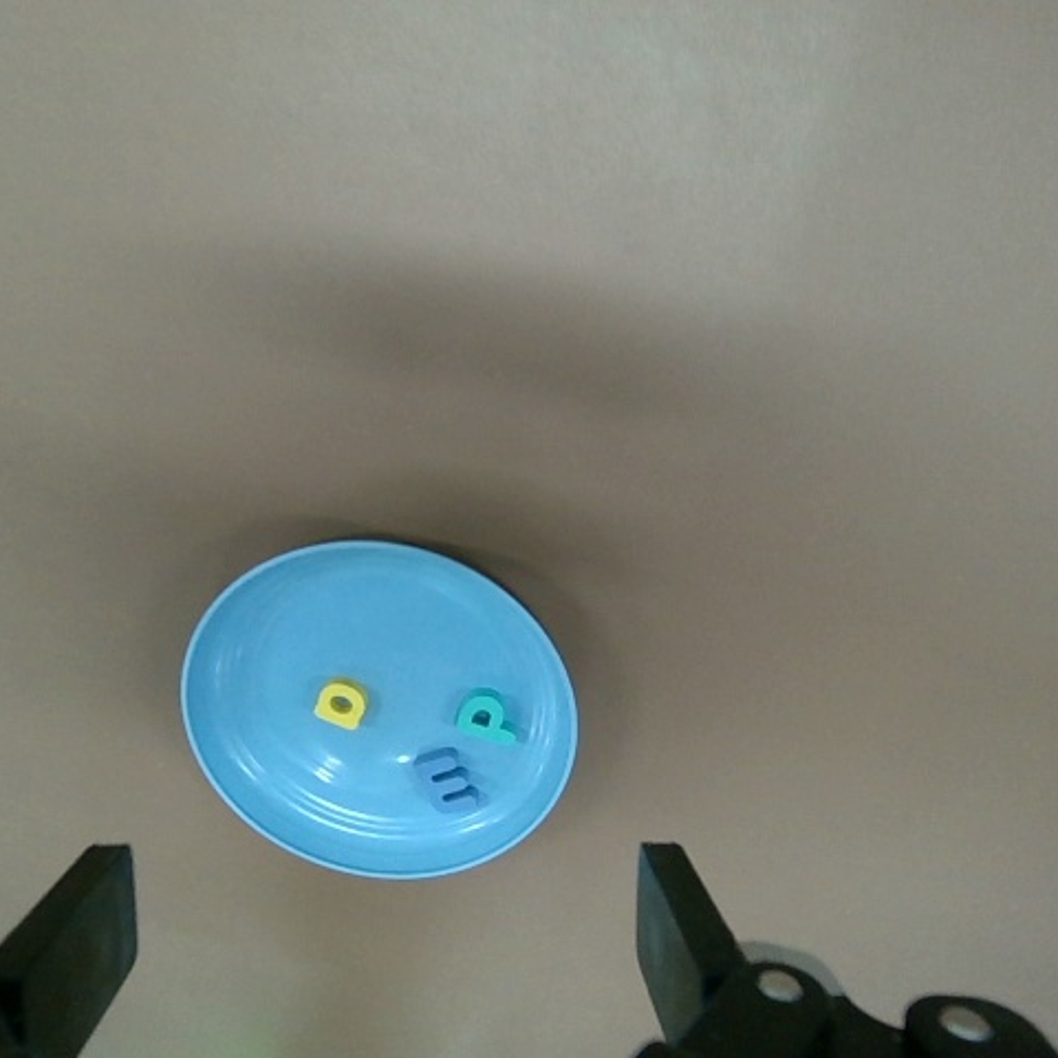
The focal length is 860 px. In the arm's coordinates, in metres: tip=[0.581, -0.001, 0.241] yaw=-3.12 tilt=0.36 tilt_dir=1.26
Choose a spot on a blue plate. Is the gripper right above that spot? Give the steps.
Blue plate: at (380, 710)
Going straight down, the gripper lands at: (485, 450)
Error right in the picture ~ -0.054 m
Error up in the picture ~ -0.140 m
Picture right, in the arm's axes = (cos(yaw), sin(yaw)) = (cos(-3.12), sin(-3.12)) = (-1.000, -0.022)
Picture up, in the arm's axes = (-sin(yaw), cos(yaw)) = (0.022, -1.000)
Move = error right * picture right + error up * picture up = -0.054 * (-1.000, -0.022) + (-0.140) * (0.022, -1.000) = (0.051, 0.141) m
Target = tip + move = (0.581, -0.001) + (0.051, 0.141) = (0.632, 0.140) m
Length of the move = sqrt(0.051**2 + 0.141**2) = 0.150 m
Lined up (within 0.02 m)? 0.150 >= 0.02, so no
